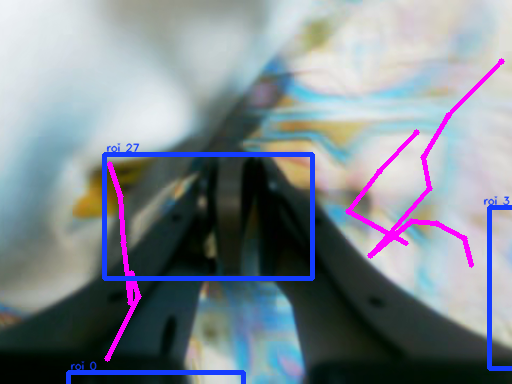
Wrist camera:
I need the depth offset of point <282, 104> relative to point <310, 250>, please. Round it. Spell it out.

Two inches

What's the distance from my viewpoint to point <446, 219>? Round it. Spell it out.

Five inches

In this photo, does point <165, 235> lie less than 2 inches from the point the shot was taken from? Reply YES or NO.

NO

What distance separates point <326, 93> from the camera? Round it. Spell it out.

Five inches

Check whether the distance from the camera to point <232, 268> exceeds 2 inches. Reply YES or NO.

YES

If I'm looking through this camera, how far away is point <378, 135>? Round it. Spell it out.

Five inches

